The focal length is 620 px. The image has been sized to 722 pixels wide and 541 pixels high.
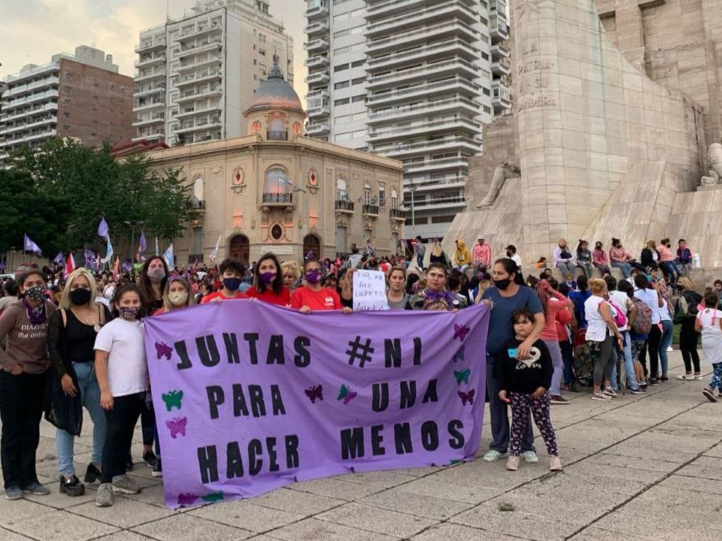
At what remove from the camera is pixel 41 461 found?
6421 millimetres

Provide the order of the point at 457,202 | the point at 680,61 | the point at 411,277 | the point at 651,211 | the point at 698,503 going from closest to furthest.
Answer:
the point at 698,503 → the point at 411,277 → the point at 651,211 → the point at 680,61 → the point at 457,202

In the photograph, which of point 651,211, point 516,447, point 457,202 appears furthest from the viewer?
point 457,202

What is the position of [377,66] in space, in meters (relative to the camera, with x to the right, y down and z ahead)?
(1.90, -24.11, 73.07)

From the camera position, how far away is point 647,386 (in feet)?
35.4

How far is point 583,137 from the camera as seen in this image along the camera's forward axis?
23047mm

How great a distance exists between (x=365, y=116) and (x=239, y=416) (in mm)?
74557

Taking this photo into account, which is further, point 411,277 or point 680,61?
point 680,61

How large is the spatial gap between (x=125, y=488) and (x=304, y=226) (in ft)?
151

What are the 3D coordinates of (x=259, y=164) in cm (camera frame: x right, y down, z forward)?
(-825, -861, 5000)

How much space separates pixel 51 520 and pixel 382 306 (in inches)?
175

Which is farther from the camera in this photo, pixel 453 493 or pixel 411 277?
pixel 411 277

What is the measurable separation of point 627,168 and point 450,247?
7.48 metres

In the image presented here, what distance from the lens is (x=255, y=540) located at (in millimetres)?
4126

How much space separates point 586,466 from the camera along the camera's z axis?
5817mm

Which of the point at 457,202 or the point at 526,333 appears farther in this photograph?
the point at 457,202

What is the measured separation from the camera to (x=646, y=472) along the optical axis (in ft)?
18.2

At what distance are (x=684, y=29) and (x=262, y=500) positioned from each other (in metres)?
31.5

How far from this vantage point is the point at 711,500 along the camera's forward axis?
4.78 meters

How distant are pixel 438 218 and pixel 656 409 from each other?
2414 inches

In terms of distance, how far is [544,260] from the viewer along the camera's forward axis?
18.2 metres

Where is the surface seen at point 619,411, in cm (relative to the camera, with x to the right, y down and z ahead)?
(359, 196, 862)

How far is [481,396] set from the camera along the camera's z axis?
670cm
